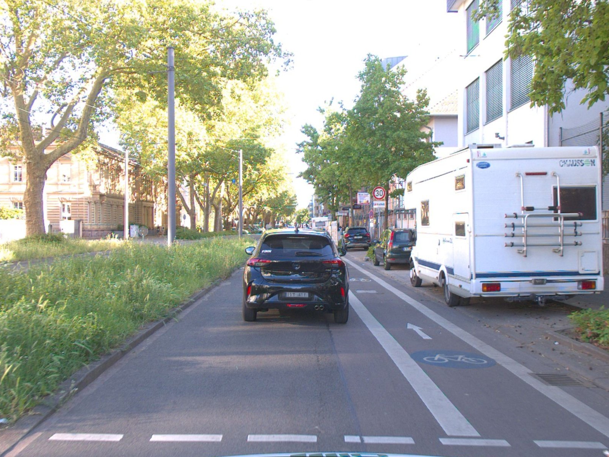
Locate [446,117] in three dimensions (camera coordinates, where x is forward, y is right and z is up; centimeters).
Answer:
(3762, 872, 646)

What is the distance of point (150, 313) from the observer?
30.7ft

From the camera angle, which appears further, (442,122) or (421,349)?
(442,122)

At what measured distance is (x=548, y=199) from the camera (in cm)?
1029

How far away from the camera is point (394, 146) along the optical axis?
27508mm

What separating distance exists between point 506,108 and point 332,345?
19160 mm

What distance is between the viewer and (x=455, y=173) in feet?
37.4

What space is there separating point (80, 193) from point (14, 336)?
68211 millimetres

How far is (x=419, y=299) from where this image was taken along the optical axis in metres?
14.0

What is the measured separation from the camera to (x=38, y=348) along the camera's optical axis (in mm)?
5876

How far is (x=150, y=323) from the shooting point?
8.97m

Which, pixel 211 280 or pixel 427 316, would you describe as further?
pixel 211 280

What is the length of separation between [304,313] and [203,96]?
2343 centimetres

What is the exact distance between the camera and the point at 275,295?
351 inches

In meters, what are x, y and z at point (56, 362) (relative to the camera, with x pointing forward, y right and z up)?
(6.04, -2.43, -1.26)

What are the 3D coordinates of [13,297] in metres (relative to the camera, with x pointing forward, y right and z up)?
(7.56, -3.57, -0.81)

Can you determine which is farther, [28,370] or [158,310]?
[158,310]

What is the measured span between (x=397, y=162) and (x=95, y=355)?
22.5 m

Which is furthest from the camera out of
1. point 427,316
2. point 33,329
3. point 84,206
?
point 84,206

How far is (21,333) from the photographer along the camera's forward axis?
5725 millimetres

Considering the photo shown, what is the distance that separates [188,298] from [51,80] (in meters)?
25.2

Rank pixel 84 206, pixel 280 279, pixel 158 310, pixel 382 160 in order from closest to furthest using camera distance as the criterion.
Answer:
1. pixel 280 279
2. pixel 158 310
3. pixel 382 160
4. pixel 84 206

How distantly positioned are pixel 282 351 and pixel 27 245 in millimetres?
25588
